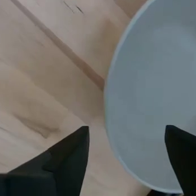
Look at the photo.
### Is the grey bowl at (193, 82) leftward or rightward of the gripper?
Right

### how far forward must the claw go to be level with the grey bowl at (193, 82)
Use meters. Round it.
~0.11 m

